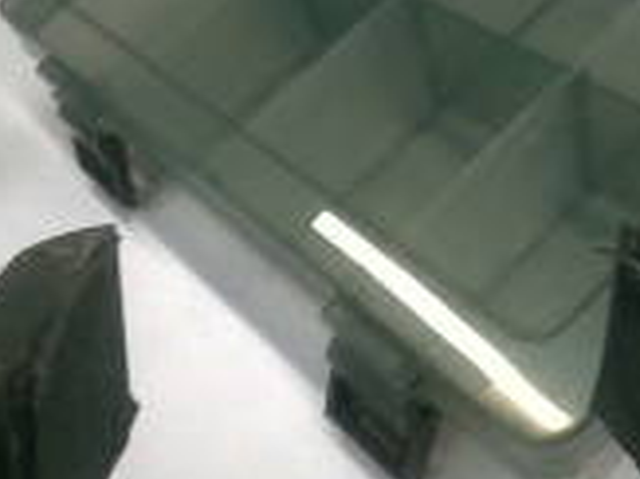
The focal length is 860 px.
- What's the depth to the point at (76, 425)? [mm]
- The camera sees the point at (76, 425) at a depth of 82 millimeters.
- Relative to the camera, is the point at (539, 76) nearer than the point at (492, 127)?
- Yes.
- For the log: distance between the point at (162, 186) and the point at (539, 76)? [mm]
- The real-world distance between the point at (162, 186) and the point at (539, 76) is approximately 115 millimeters.
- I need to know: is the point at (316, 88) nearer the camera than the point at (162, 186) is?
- Yes.
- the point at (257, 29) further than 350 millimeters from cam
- No.
